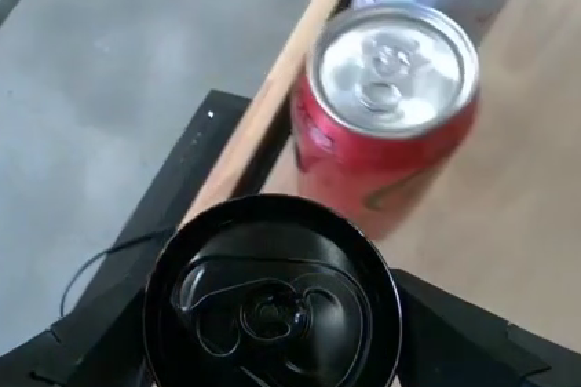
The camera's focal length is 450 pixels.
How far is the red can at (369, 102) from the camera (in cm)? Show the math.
True size ~ 5.8 cm
Edges: (306, 63), (451, 153)
Apparent size = sqrt((451 - 306)**2 + (153 - 63)**2) = 171 px
Distance = focal length * true size / apparent size = 450 * 5.8 / 171 = 15.3 cm
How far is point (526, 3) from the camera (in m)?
0.28
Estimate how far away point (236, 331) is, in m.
0.09
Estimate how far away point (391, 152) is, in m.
0.15
